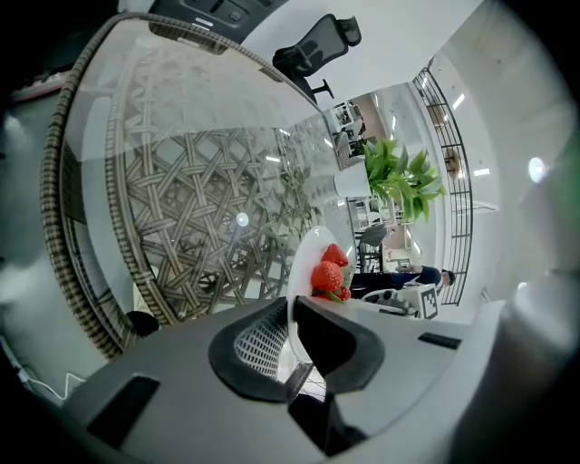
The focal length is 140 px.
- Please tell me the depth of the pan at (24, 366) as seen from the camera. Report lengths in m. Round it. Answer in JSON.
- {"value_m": null}
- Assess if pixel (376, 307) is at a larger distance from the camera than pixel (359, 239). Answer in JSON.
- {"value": false}
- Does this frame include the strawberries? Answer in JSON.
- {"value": true}
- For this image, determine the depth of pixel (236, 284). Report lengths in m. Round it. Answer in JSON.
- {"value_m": 0.13}
